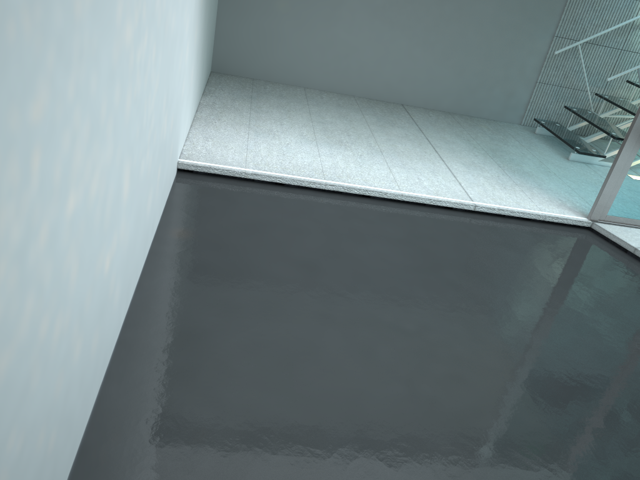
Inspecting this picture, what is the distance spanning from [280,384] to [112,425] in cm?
50

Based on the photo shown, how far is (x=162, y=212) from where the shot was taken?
2.55 m

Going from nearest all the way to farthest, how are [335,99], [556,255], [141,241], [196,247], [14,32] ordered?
[14,32], [141,241], [196,247], [556,255], [335,99]

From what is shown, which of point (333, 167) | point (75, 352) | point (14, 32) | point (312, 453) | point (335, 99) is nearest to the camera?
point (14, 32)

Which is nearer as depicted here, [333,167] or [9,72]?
[9,72]

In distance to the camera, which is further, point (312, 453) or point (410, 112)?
point (410, 112)

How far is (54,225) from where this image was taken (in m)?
0.97

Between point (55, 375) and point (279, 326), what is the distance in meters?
0.96

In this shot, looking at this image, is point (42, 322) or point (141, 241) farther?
point (141, 241)

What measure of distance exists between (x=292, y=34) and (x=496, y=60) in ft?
5.90

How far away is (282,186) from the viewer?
3057mm

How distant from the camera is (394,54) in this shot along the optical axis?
4.75 metres

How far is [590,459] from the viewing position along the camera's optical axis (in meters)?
1.72

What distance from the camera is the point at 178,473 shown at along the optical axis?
1.41 m

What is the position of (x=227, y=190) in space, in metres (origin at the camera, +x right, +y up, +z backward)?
(-0.48, 0.16, -2.88)

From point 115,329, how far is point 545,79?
4.48 m

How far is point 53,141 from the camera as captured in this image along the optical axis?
2.99 feet

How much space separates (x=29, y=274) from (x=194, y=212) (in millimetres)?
1743

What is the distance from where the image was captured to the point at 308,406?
66.4 inches

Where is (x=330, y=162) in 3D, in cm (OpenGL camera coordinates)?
(7, 36, -336)

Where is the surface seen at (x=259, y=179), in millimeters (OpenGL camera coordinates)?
(-328, 227, -3009)

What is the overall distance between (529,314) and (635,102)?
11.3ft

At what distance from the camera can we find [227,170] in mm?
2968
